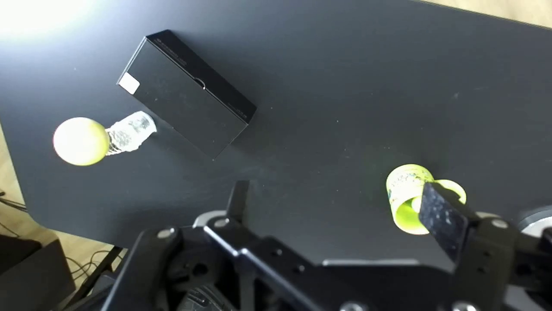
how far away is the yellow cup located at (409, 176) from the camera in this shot 55.4 centimetres.
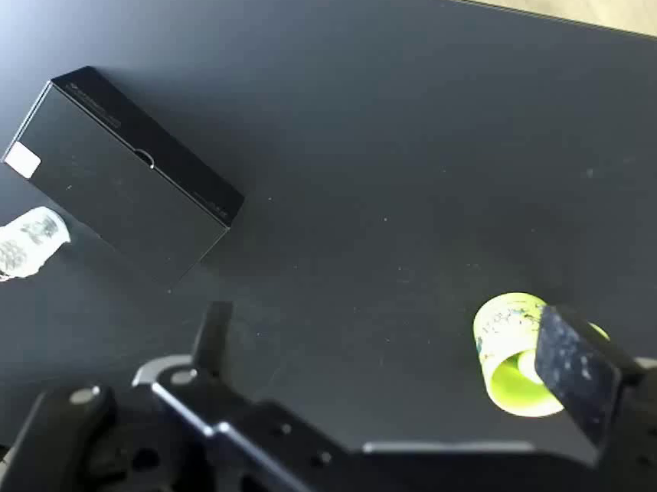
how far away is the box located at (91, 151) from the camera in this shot 50.5 centimetres.
